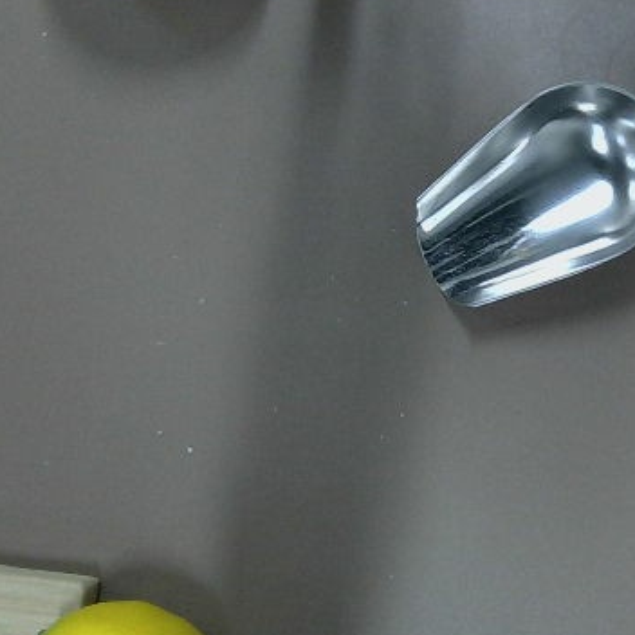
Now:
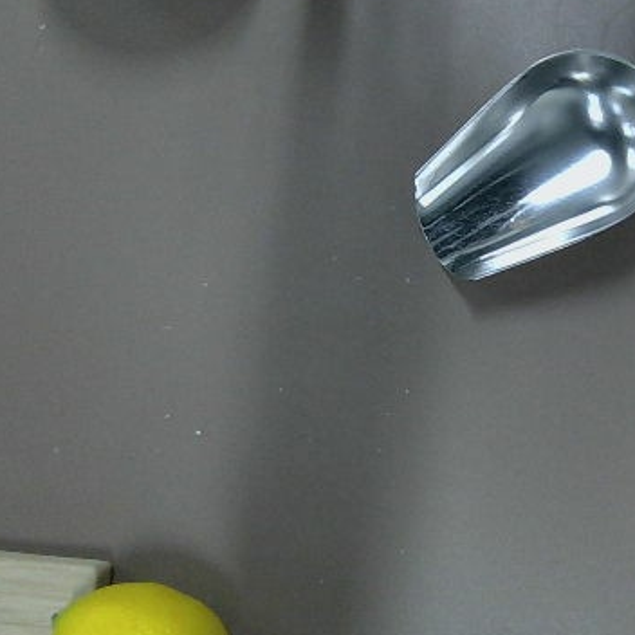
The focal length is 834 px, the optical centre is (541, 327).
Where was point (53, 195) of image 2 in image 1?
[50, 205]
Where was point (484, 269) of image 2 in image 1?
[483, 296]
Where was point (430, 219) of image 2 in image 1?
[430, 243]
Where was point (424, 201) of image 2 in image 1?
[426, 225]
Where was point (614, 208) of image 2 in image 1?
[615, 240]
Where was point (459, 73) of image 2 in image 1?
[463, 97]
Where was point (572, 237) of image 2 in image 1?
[573, 267]
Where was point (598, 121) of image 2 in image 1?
[601, 152]
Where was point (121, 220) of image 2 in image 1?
[119, 233]
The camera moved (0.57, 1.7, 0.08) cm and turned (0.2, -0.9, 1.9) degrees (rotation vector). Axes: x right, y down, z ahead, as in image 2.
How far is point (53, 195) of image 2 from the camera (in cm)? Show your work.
Match in image 1: (50, 205)
Lens distortion: small
Without the rotation = (50, 205) rotated by (-0.2, 0.9, -1.9) degrees = (64, 225)
Parallax in y = 225 - 195 = 30 px
Pixels from centre = 225 - 327 = -102 px
Depth = (focal length · move down - pixels from centre · move ahead) / parallax = (834 · 1.7 - (-102) · 0.08) / 30 = (1417.8 - (-8.16)) / 30 = 1425.96 / 30 = 47.5 cm
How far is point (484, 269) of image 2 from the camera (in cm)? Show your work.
Match in image 1: (483, 296)
Lens distortion: small
Without the rotation = (483, 296) rotated by (-0.2, 0.9, -1.9) degrees = (495, 301)
Parallax in y = 301 - 269 = 32 px
Pixels from centre = 301 - 327 = -26 px
Depth = (focal length · move down - pixels from centre · move ahead) / parallax = (834 · 1.7 - (-26) · 0.08) / 32 = (1417.8 - (-2.08)) / 32 = 1419.88 / 32 = 44.4 cm
